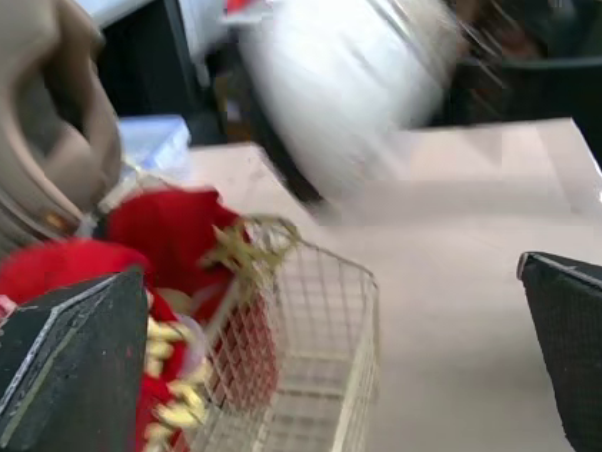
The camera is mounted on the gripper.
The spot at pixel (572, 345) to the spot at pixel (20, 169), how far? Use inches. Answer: Best guess: 8.7 in.
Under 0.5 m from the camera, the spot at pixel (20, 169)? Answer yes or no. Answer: yes
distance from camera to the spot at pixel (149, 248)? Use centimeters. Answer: It's roughly 26.5 cm from the lens.
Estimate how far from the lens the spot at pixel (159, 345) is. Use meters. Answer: Roughly 0.218 m from the viewpoint.
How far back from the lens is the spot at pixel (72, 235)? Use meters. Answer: Somewhere near 0.248 m.
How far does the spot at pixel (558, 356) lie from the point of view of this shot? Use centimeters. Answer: Approximately 9.0 cm.
